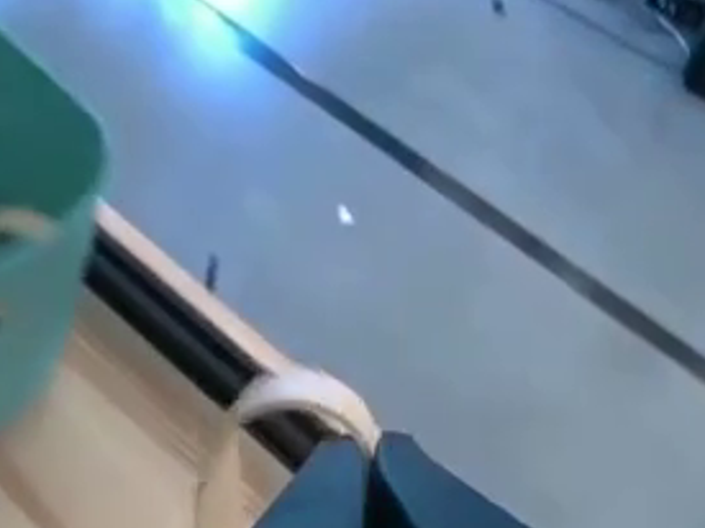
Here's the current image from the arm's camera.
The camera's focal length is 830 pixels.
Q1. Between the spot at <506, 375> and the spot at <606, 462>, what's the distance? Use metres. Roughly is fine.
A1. 0.24 m

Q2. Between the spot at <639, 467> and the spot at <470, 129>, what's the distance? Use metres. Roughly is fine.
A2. 0.99 m

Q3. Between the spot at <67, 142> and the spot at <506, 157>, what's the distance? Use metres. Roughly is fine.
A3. 1.92 m

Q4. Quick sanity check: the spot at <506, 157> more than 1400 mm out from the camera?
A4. Yes

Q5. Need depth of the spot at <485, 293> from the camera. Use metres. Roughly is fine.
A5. 1.79 m

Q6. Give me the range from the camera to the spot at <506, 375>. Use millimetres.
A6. 1645 mm

